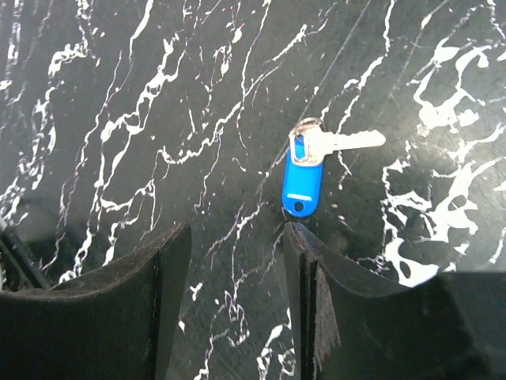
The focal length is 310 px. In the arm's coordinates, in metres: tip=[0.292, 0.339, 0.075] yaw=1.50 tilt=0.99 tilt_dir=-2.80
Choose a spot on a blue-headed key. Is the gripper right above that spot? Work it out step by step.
Blue-headed key: pixel (311, 144)
Going straight down, the gripper lands at: (284, 218)
Error right in the image ≈ 0.020 m
Error up in the image ≈ 0.045 m
Image right, in the arm's axes = (cos(yaw), sin(yaw)) = (cos(1.50), sin(1.50)) = (0.071, 0.997)
Image up, in the arm's axes = (-sin(yaw), cos(yaw)) = (-0.997, 0.071)
Move = error right * image right + error up * image up = 0.020 * (0.071, 0.997) + 0.045 * (-0.997, 0.071) = (-0.043, 0.023) m
New position = tip + move = (0.292, 0.339) + (-0.043, 0.023) = (0.249, 0.362) m
Length of the move = sqrt((-0.043)^2 + 0.023^2) = 0.049 m
Lined up (within 0.02 m)? 0.049 >= 0.02, so no
